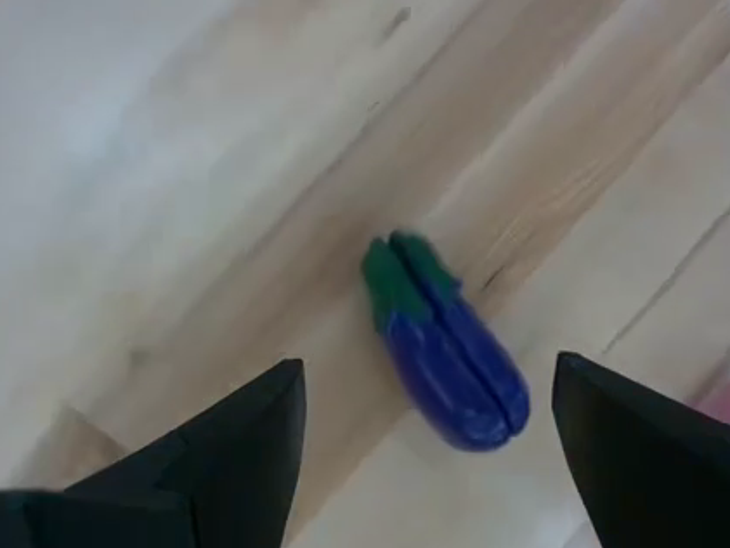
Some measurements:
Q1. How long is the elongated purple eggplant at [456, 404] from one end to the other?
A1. Roughly 6.7 cm

